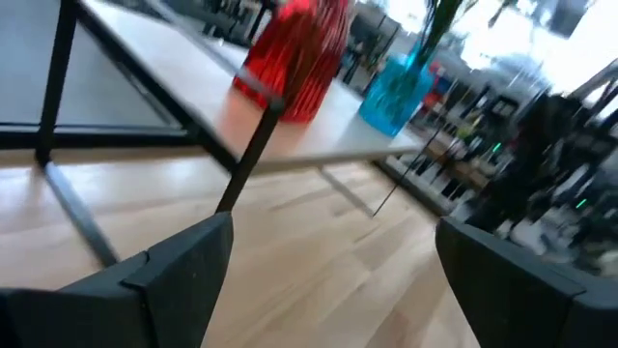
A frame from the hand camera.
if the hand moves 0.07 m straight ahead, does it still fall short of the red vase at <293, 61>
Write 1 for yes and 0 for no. 1
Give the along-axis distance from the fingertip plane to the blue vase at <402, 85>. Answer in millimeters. Approximately 309 mm.
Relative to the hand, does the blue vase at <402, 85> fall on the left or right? For the blue vase at <402, 85>, it's right.
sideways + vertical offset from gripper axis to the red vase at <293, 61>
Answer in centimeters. It's 2 cm to the left and 6 cm up in the gripper's frame.
